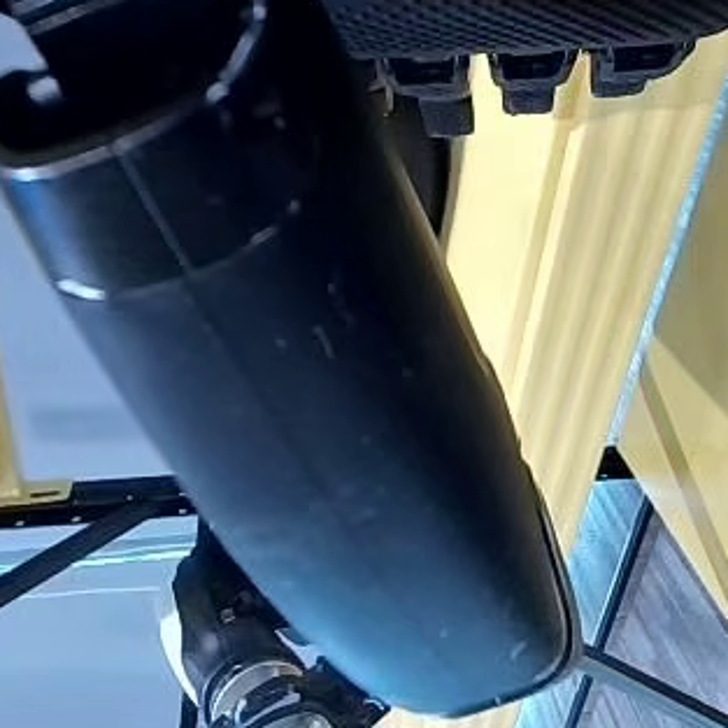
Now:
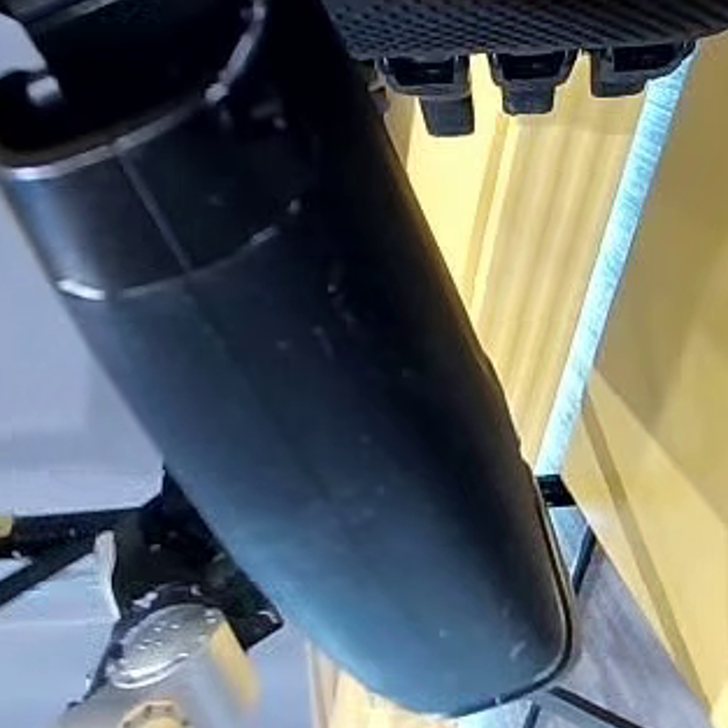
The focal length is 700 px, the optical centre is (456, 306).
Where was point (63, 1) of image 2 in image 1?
on the gripper
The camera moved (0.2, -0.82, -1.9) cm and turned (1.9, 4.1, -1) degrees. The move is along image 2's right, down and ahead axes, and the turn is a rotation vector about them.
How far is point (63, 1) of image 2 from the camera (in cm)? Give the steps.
In image 1: it moves with the camera, so can't triangulate
Estimated depth ≈ 4.5 cm
